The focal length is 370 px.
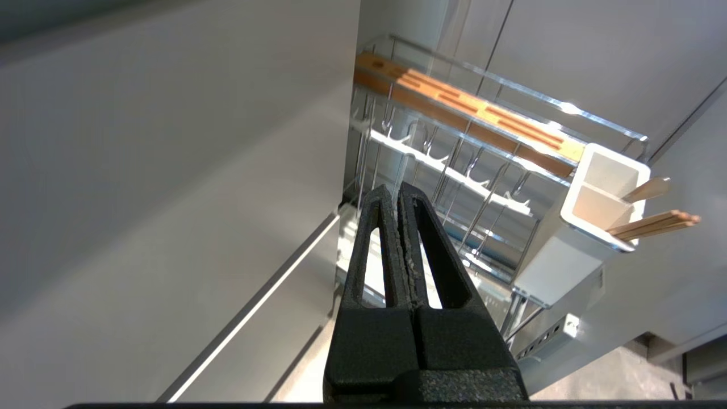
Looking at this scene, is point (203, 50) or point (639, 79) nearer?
point (203, 50)

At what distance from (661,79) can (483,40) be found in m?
0.274

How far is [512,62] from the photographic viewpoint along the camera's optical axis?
63.5cm

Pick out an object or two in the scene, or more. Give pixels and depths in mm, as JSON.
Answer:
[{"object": "cup", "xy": [602, 199], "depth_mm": 434}]

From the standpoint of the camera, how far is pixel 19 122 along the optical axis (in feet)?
0.532

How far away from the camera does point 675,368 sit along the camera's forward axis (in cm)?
85.0

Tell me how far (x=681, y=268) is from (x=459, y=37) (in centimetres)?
48.4

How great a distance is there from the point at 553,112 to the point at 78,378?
2.417 feet

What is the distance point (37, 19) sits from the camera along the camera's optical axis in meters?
0.156

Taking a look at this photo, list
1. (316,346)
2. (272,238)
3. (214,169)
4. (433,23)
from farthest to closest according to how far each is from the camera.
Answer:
(316,346) → (433,23) → (272,238) → (214,169)

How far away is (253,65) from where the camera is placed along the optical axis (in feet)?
0.861

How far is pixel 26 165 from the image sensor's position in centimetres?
17.3

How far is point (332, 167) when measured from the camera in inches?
18.45

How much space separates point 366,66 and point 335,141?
7.60 inches

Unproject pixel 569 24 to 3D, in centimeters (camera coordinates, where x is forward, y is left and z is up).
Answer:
(55.2, -32.1, 28.4)

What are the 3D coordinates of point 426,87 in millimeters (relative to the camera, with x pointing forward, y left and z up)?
(545, -99, 183)

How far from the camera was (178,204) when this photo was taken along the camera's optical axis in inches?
10.51

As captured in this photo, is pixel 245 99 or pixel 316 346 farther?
pixel 316 346
